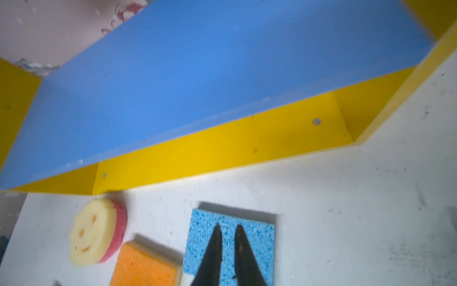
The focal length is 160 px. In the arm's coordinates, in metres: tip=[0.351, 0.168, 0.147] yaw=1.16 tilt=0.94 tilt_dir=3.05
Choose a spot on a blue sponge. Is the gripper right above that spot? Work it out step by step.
Blue sponge: at (259, 230)
Where the gripper would land: (265, 223)
Error right in the image ≈ -0.008 m
Error up in the image ≈ -0.008 m
Image right, in the arm's axes = (cos(yaw), sin(yaw)) = (cos(1.16), sin(1.16)) = (0.399, 0.917)
Image up, in the arm's axes = (-sin(yaw), cos(yaw)) = (-0.917, 0.399)
Move = error right * image right + error up * image up = -0.008 * (0.399, 0.917) + (-0.008) * (-0.917, 0.399) = (0.004, -0.011) m
Goal = tip + move = (0.351, 0.168) + (0.004, -0.011) = (0.355, 0.157) m
Distance to move = sqrt(0.004^2 + (-0.011)^2) = 0.012 m
Lined up (within 0.02 m)? 0.012 < 0.02, so yes
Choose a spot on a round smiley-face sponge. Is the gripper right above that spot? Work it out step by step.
Round smiley-face sponge: at (100, 222)
Where the gripper would land: (265, 223)
Error right in the image ≈ -0.288 m
Error up in the image ≈ -0.001 m
Image right, in the arm's axes = (cos(yaw), sin(yaw)) = (cos(1.16), sin(1.16)) = (0.399, 0.917)
Image up, in the arm's axes = (-sin(yaw), cos(yaw)) = (-0.917, 0.399)
Move = error right * image right + error up * image up = -0.288 * (0.399, 0.917) + (-0.001) * (-0.917, 0.399) = (-0.114, -0.264) m
Goal = tip + move = (0.351, 0.168) + (-0.114, -0.264) = (0.237, -0.096) m
Distance to move = sqrt((-0.114)^2 + (-0.264)^2) = 0.288 m
Lined up (within 0.02 m)? 0.288 >= 0.02, so no
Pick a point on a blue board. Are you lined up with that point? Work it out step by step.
Blue board: at (200, 63)
Where the gripper would land: (265, 223)
Error right in the image ≈ -0.017 m
Error up in the image ≈ 0.120 m
Image right, in the arm's axes = (cos(yaw), sin(yaw)) = (cos(1.16), sin(1.16)) = (0.399, 0.917)
Image up, in the arm's axes = (-sin(yaw), cos(yaw)) = (-0.917, 0.399)
Move = error right * image right + error up * image up = -0.017 * (0.399, 0.917) + 0.120 * (-0.917, 0.399) = (-0.117, 0.032) m
Goal = tip + move = (0.351, 0.168) + (-0.117, 0.032) = (0.234, 0.200) m
Distance to move = sqrt((-0.117)^2 + 0.032^2) = 0.121 m
Lined up (within 0.02 m)? 0.121 >= 0.02, so no
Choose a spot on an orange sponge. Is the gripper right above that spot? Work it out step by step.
Orange sponge: at (143, 268)
Where the gripper would land: (265, 223)
Error right in the image ≈ -0.190 m
Error up in the image ≈ -0.061 m
Image right, in the arm's axes = (cos(yaw), sin(yaw)) = (cos(1.16), sin(1.16)) = (0.399, 0.917)
Image up, in the arm's axes = (-sin(yaw), cos(yaw)) = (-0.917, 0.399)
Move = error right * image right + error up * image up = -0.190 * (0.399, 0.917) + (-0.061) * (-0.917, 0.399) = (-0.020, -0.199) m
Goal = tip + move = (0.351, 0.168) + (-0.020, -0.199) = (0.331, -0.031) m
Distance to move = sqrt((-0.020)^2 + (-0.199)^2) = 0.200 m
Lined up (within 0.02 m)? 0.200 >= 0.02, so no
